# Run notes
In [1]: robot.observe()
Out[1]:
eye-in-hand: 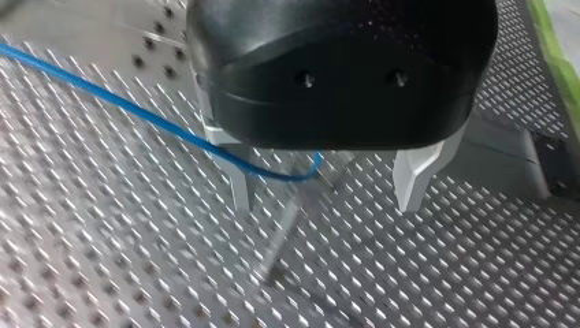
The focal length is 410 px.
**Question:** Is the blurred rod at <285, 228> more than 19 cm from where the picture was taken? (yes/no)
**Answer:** yes

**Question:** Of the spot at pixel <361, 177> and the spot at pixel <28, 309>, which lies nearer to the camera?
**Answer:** The spot at pixel <28, 309> is closer.

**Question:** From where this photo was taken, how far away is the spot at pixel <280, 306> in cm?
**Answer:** Roughly 29.9 cm.

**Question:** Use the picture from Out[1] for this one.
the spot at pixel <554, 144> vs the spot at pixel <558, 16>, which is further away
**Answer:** Looks like the spot at pixel <558, 16>.

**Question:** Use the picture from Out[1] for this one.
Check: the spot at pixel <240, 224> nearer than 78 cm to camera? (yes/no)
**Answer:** yes

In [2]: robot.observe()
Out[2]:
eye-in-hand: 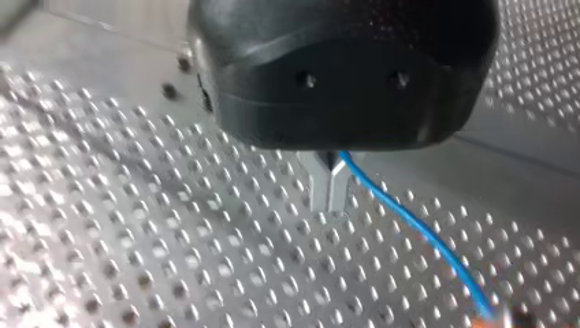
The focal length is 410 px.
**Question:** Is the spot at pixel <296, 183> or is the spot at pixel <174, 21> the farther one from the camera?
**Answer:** It would be the spot at pixel <174, 21>.

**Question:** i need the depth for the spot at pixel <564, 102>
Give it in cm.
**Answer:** 39.8 cm.

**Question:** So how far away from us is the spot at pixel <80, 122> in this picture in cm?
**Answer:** I'd say 28.1 cm.

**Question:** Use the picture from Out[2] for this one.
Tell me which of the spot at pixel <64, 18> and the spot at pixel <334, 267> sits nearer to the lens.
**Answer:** The nearer one is the spot at pixel <334, 267>.

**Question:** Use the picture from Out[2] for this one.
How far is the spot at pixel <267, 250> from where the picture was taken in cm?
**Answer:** 25.6 cm.

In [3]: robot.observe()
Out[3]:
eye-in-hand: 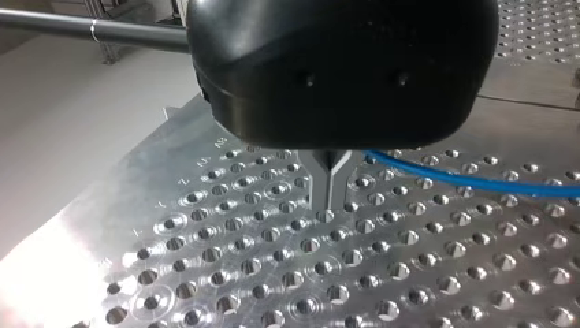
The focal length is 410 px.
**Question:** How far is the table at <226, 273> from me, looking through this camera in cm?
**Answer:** Approximately 18.1 cm.

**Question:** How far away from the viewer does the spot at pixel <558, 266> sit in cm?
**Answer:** Looks like 17.3 cm.

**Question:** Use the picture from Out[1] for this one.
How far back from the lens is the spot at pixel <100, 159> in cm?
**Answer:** About 33.0 cm.

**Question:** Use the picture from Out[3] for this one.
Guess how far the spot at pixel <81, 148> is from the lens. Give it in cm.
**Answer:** It's about 152.2 cm away.

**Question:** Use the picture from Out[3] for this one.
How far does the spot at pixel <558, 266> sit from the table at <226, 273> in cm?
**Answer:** About 14.0 cm apart.

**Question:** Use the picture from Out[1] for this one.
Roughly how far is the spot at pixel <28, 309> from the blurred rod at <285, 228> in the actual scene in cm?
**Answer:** Somewhere around 18.1 cm.

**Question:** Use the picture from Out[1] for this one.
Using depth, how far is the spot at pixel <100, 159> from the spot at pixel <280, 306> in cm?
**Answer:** Around 18.2 cm.

